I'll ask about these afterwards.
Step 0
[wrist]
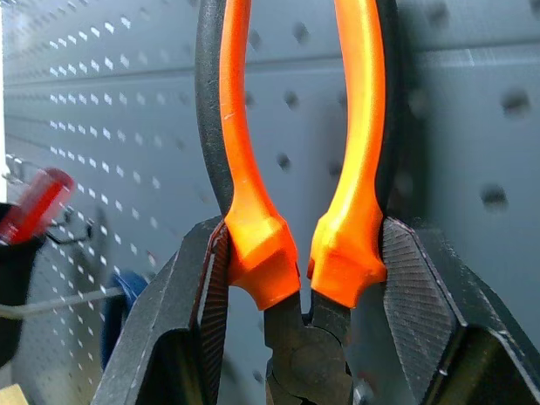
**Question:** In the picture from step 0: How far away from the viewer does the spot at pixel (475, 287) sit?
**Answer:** 6.5 cm.

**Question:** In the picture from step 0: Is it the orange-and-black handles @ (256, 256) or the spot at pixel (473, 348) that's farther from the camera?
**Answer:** The orange-and-black handles @ (256, 256).

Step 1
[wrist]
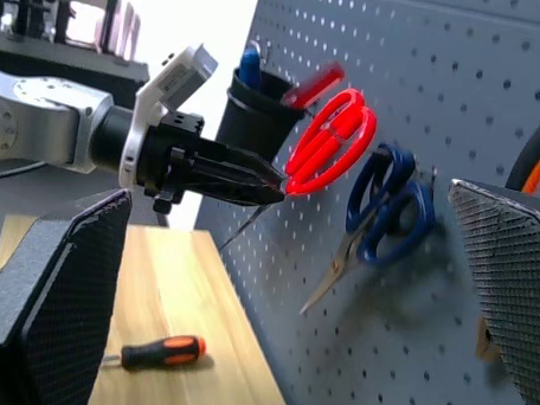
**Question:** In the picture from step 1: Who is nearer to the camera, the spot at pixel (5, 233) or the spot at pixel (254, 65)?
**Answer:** The spot at pixel (254, 65).

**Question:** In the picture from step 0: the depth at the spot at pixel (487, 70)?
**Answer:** 9.7 cm.

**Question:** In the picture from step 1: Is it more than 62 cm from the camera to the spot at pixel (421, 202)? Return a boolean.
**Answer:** False

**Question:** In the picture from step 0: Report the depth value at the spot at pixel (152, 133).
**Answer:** 21.4 cm.

